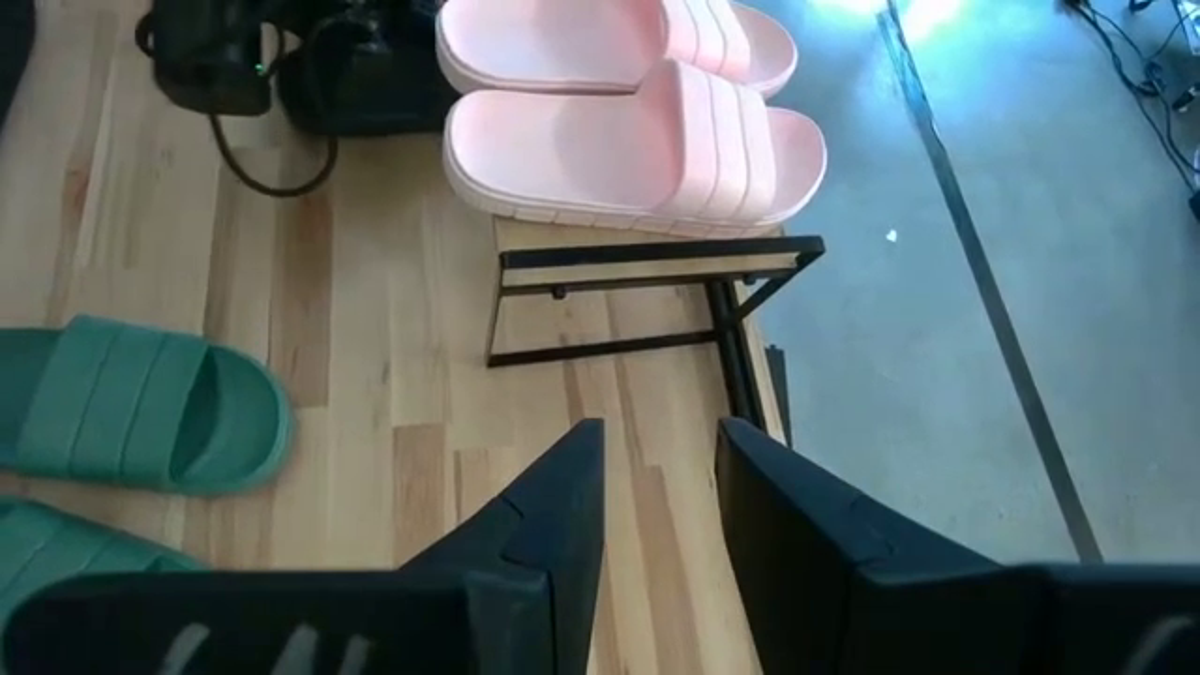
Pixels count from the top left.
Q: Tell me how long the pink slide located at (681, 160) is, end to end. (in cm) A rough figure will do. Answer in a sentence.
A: A ruler laid along the pink slide located at (681, 160) would read about 24cm.
